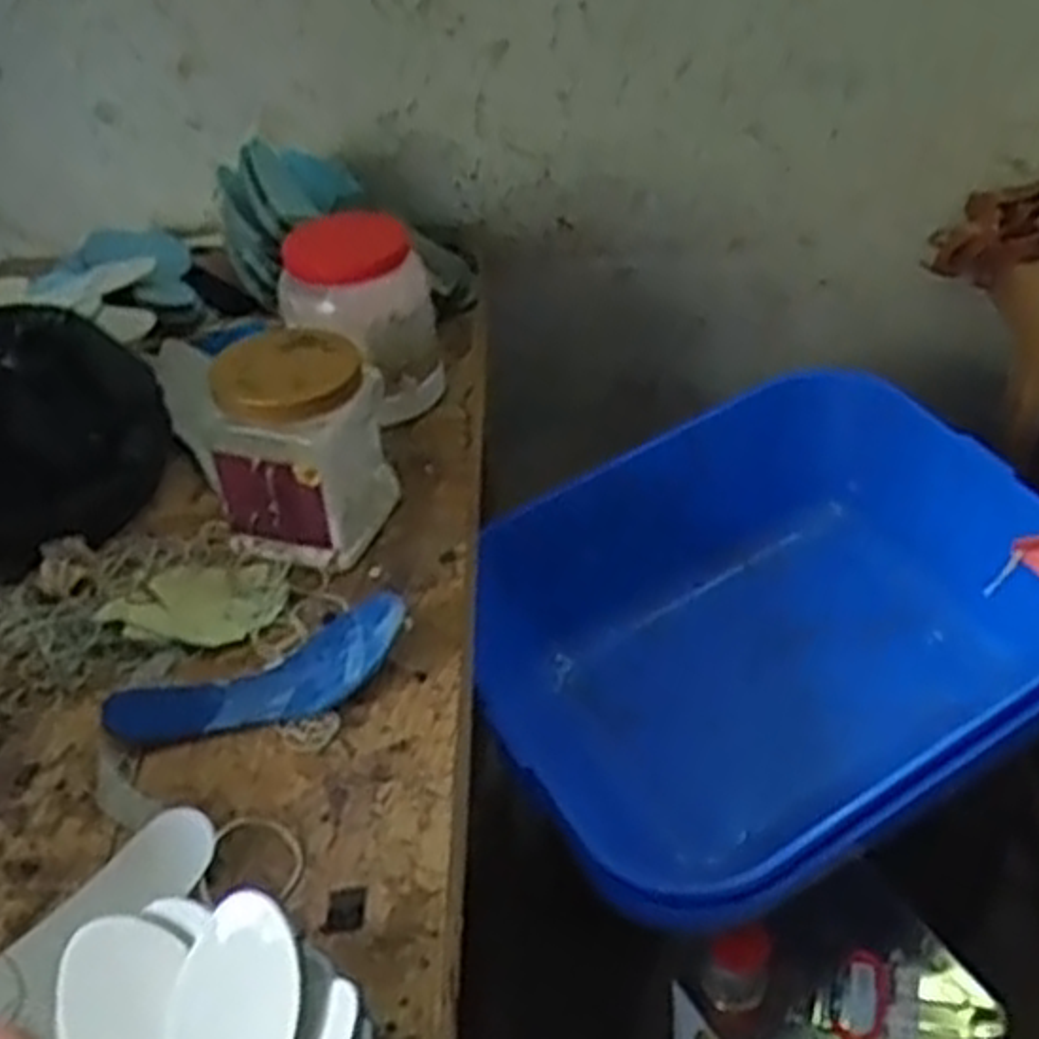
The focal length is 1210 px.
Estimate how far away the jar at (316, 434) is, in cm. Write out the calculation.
Opposite edges: (307, 329), (308, 567)
Actual size ~ 20.5 cm
Size in the image = sqrt((308 - 307)**2 + (567 - 329)**2) = 238 px
Distance from the camera = focal length * actual size / size in the image = 1210 * 20.5 / 238 = 104.2 cm
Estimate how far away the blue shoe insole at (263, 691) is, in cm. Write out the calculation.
Opposite edges: (106, 730), (405, 619)
Actual size ~ 24.5 cm
Size in the image = sqrt((405 - 106)**2 + (730 - 619)**2) = 319 px
Distance from the camera = focal length * actual size / size in the image = 1210 * 24.5 / 319 = 92.9 cm
